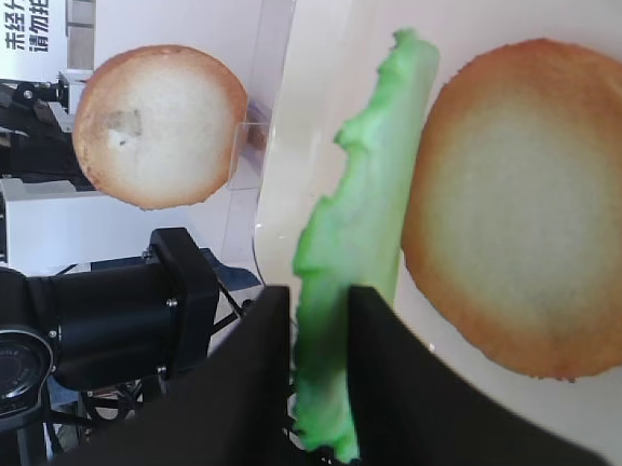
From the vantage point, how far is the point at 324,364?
0.410 feet

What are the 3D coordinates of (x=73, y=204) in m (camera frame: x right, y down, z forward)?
(-0.392, -0.048, 0.883)

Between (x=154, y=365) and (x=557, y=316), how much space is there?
1.232ft

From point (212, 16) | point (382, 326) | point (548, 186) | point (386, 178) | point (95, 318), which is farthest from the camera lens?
point (95, 318)

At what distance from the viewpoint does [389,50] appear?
21.8cm

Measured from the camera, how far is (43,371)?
0.383m

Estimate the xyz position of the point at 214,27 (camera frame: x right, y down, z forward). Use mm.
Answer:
(-65, -138, 350)

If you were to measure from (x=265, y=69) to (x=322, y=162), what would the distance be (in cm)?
7.2

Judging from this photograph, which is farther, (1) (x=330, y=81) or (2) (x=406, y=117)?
(1) (x=330, y=81)

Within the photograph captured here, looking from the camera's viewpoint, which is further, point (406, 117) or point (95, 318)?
point (95, 318)

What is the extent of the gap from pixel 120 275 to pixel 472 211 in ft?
1.147

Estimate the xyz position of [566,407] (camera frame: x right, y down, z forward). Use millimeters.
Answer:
(80, 55, 168)

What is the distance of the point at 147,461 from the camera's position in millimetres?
57

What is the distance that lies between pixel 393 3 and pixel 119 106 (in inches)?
5.73

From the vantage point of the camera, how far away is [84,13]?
2.581 m

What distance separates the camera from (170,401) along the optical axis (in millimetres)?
74

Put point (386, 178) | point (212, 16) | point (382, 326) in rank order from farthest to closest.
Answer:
1. point (212, 16)
2. point (386, 178)
3. point (382, 326)

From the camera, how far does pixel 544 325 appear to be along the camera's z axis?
0.154 meters

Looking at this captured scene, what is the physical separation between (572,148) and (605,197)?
1.6 cm

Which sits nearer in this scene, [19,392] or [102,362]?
[19,392]

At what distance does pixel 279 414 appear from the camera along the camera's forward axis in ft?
0.341

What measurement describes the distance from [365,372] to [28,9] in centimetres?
288.9

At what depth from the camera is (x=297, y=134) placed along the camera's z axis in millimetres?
262
